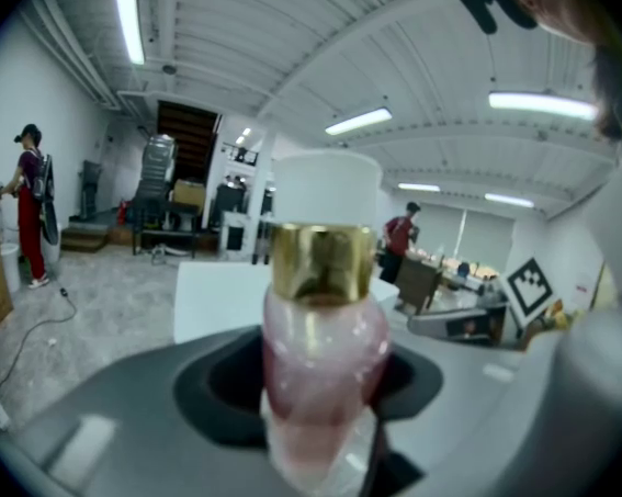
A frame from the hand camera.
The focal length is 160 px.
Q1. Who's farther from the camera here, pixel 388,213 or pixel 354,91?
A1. From the camera's viewpoint, the farther of pixel 388,213 and pixel 354,91 is pixel 388,213.

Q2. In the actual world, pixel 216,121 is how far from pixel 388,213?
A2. Measured in 3D, the distance from pixel 216,121 to pixel 388,213 is 20.1 ft.

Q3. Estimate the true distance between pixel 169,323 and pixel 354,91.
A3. Pixel 169,323 and pixel 354,91 are 10.9 ft apart.

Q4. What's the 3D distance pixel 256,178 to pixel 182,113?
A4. Between pixel 256,178 and pixel 182,113, the distance is 6.9 ft.

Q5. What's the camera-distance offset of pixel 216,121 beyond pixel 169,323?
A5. Relative to pixel 169,323, pixel 216,121 is further back by 5.7 ft.

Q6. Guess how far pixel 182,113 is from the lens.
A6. Seen from the camera, pixel 182,113 lies at a depth of 7.1 ft.

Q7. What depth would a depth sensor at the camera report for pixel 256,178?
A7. The camera sees pixel 256,178 at a depth of 9.8 ft.

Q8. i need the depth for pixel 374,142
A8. In camera coordinates, pixel 374,142 has a depth of 8.8 ft.

